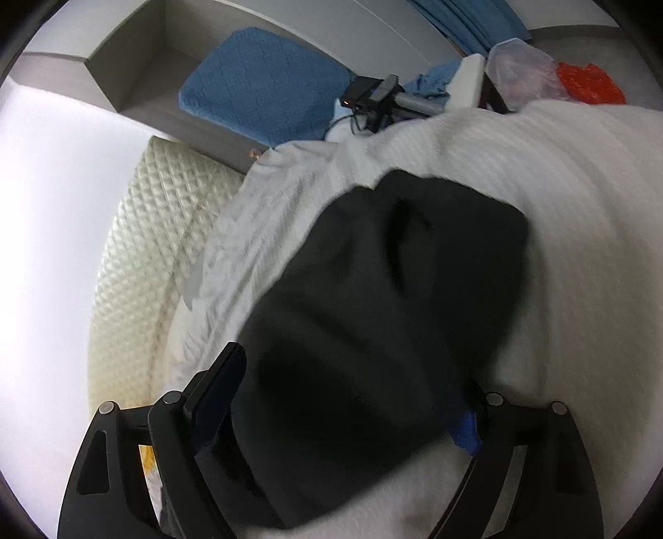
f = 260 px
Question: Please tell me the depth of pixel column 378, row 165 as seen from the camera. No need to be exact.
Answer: 19 centimeters

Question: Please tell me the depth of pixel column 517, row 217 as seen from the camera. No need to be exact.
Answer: 8 centimeters

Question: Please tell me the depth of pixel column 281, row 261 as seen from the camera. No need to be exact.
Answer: 29 centimeters

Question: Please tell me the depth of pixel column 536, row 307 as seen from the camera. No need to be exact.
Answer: 7 centimeters

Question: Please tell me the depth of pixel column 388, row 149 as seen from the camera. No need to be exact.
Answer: 19 centimeters

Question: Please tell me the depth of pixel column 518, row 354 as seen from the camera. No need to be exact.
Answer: 7 centimeters

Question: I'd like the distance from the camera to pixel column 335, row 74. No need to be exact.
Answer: 55 centimeters

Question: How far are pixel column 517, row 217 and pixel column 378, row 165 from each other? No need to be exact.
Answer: 13 centimeters

